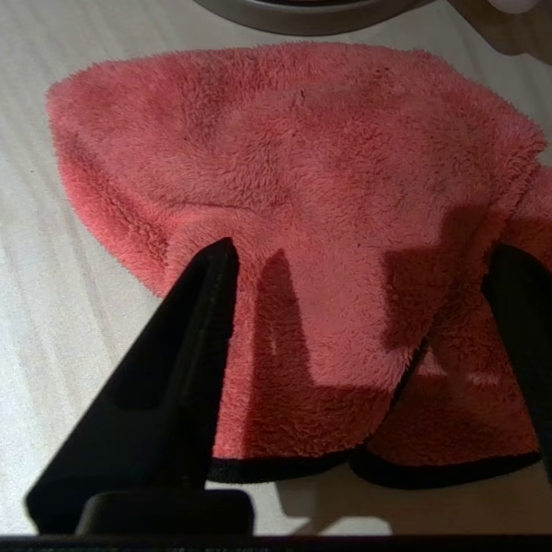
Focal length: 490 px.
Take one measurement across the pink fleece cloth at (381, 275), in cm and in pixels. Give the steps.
True span ~ 13.1 cm
Opposite edges: (363, 46), (396, 462)
Span in pixels = sqrt((396 - 363)**2 + (462 - 46)**2) = 417 px
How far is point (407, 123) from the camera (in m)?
0.123
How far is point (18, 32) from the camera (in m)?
0.184
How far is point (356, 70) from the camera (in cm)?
14.3
